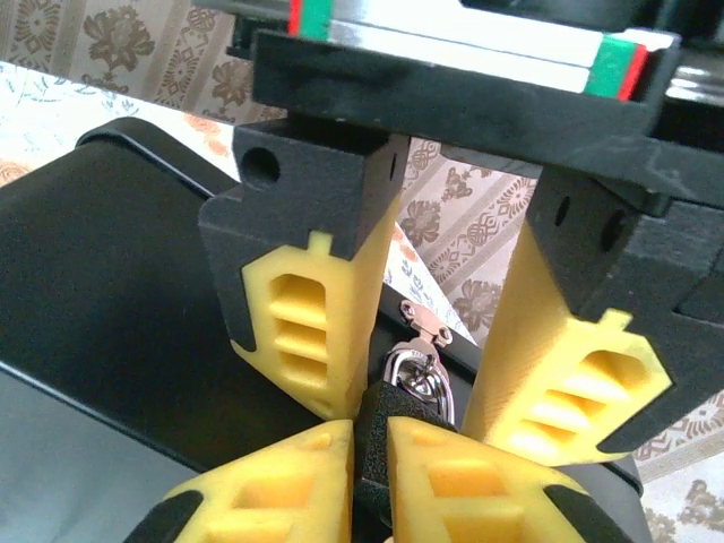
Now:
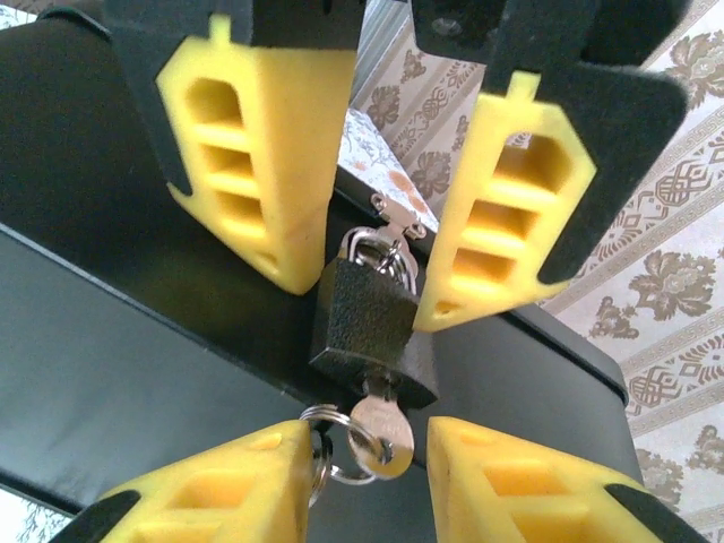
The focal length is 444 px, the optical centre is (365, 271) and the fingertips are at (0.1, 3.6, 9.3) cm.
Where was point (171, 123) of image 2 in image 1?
[248, 300]
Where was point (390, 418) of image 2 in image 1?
out of view
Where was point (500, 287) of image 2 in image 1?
[558, 449]
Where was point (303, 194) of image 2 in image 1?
[360, 345]
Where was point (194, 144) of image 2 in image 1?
[267, 316]
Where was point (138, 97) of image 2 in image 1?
[219, 278]
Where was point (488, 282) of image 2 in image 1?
[547, 443]
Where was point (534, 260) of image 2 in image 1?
[596, 435]
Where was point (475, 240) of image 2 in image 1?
[542, 416]
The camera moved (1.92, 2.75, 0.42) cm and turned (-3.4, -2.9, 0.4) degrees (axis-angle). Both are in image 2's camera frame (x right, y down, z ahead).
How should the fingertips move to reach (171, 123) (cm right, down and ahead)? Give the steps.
Match in image 1: (248, 300)
Lens distortion: small
With the camera's turn undone = (248, 300) rotated by (3.4, 2.9, -0.4) degrees = (272, 274)
Parallax in y = 274 − 123 = 151 px
Pixels from centre = 274 − 271 = 3 px
Depth = (focal length × move down − pixels from centre × move ahead) / parallax = (444 × 2.75 − 3 × 0.42) / 151 = (1221 − 1.26) / 151 = 1219.74 / 151 = 8.1 cm
Right of the camera = (x − centre x) × depth / focal length = (171 − 365) × 8.1 / 444 = -3.5 cm
Down from the camera = (y − centre y) × depth / focal length = (123 − 271) × 8.1 / 444 = -2.7 cm
Offset = (right, down, depth) − fingertips = (-3.5, -2.7, 8.1) − (0.1, 3.6, 9.3) = (-3.6, -6.3, -1.2) cm
Between the fingers? no
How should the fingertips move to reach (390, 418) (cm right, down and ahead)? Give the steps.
Match in image 1: out of view, so can't triangulate
Estimated depth ≈ 9.2 cm
Right of the camera = (x − centre x) × depth / focal length = (390 − 365) × 9.2 / 444 = 0.5 cm
Down from the camera = (y − centre y) × depth / focal length = (418 − 271) × 9.2 / 444 = 3.0 cm
Offset = (right, down, depth) − fingertips = (0.5, 3.0, 9.2) − (0.1, 3.6, 9.3) = (0.4, -0.6, -0.1) cm
Between the fingers? yes
